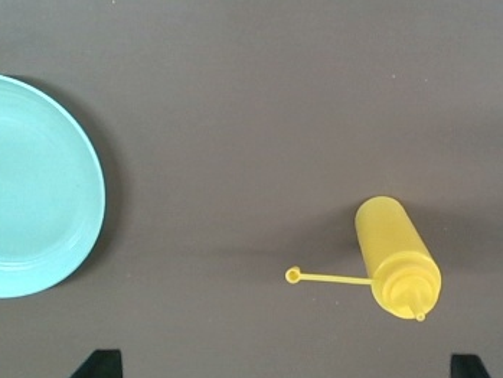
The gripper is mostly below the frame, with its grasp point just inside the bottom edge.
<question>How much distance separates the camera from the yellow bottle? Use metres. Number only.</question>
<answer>0.364</answer>
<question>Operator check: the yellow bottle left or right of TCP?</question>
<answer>right</answer>
